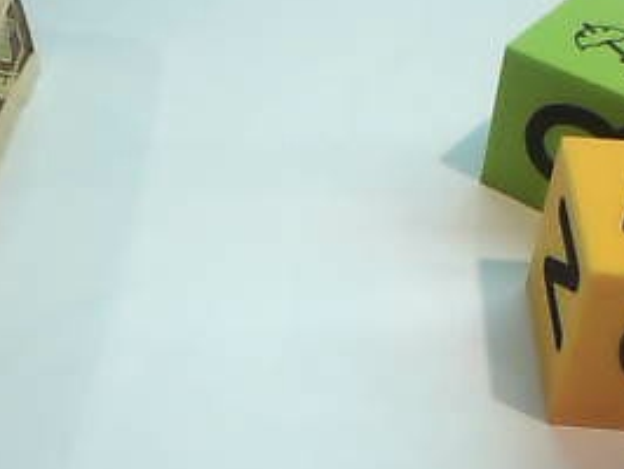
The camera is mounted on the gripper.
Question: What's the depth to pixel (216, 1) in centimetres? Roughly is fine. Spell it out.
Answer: forty-one centimetres

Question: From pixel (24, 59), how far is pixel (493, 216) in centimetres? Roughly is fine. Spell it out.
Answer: sixteen centimetres

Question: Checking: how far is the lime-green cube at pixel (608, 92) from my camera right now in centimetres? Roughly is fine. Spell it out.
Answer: twenty-eight centimetres

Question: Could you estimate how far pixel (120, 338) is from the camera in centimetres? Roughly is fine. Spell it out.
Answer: twenty-seven centimetres

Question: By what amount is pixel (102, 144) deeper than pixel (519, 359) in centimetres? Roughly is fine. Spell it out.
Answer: six centimetres

